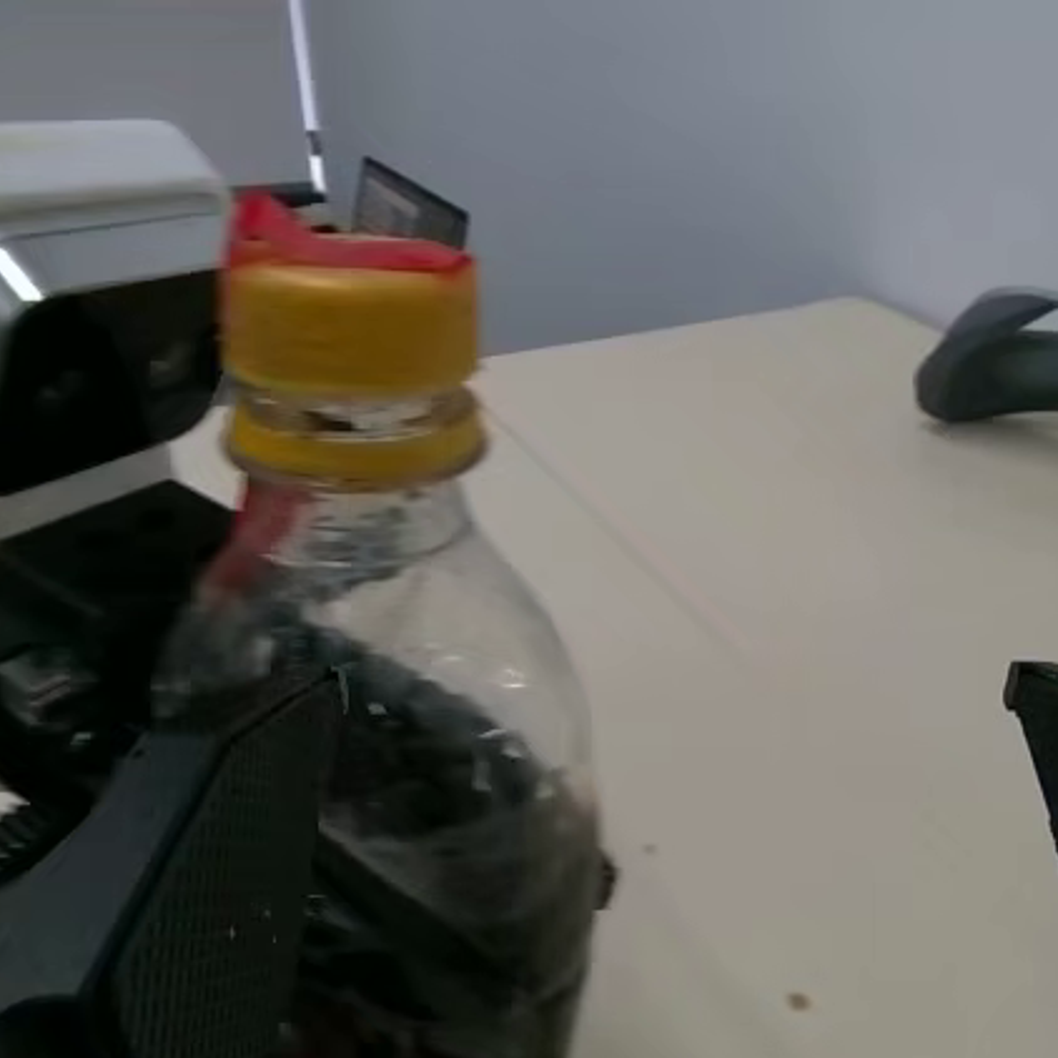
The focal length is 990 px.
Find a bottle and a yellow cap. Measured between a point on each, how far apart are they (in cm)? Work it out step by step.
Bottle: pixel (349, 427), depth ≈ 10.8 cm
Yellow cap: pixel (349, 332), depth ≈ 10.1 cm
Gap across the image ≈ 0.9 cm
Depth gap = 10.8 - 10.1 = 0.7 cm
Straight-line distance = √(gap across the image² + depth gap²) = √(0.9² + 0.7²) = 1.1 cm
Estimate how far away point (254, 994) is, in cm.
7.7
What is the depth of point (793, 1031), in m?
0.288
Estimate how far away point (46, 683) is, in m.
0.146
